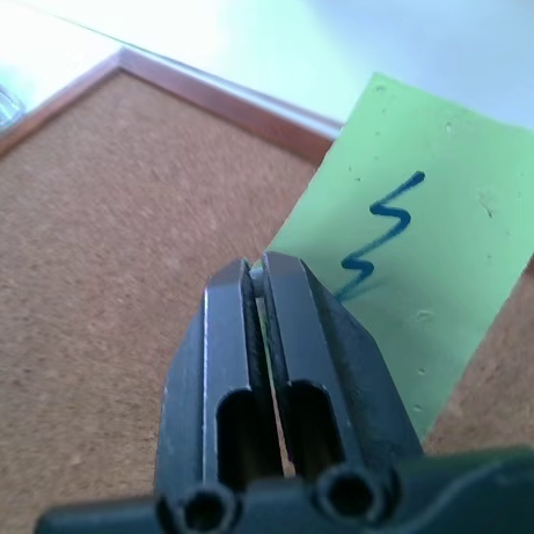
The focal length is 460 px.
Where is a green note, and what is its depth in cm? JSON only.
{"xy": [425, 212], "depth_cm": 10.8}
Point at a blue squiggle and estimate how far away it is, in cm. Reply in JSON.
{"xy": [352, 262], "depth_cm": 11.0}
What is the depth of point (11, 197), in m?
0.253
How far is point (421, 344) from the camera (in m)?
0.101
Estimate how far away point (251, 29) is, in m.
0.327
